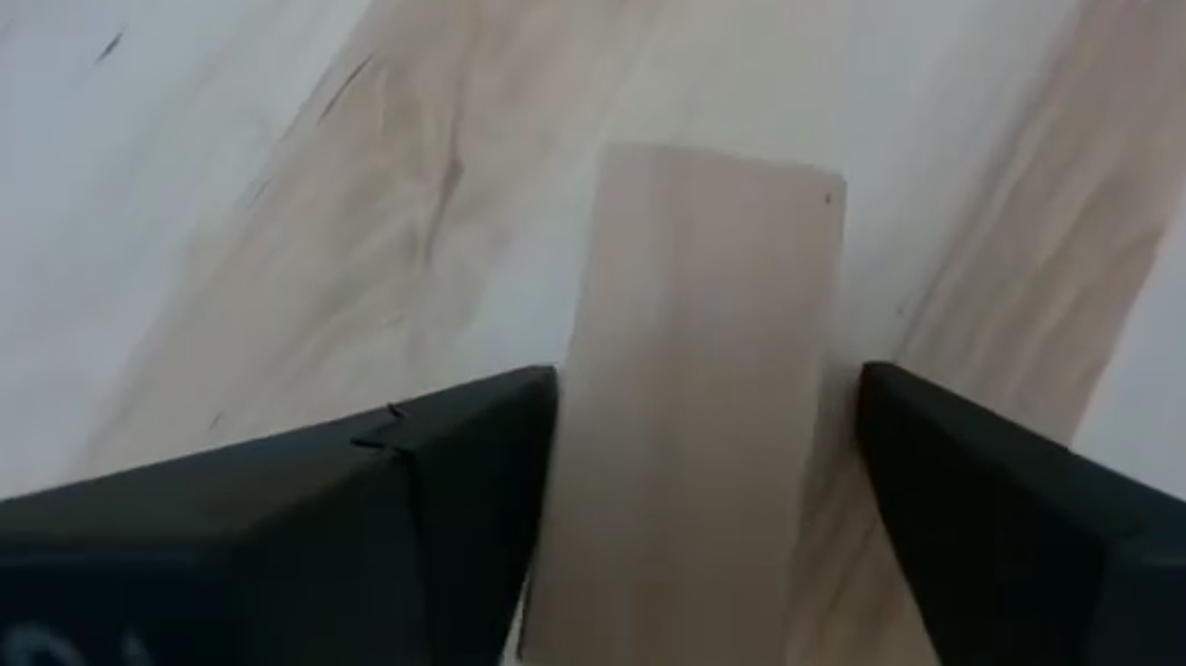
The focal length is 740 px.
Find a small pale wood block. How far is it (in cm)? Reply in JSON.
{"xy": [689, 403], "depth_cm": 10.2}
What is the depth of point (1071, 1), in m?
0.11
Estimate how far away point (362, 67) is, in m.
0.11
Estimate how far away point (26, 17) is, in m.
0.12
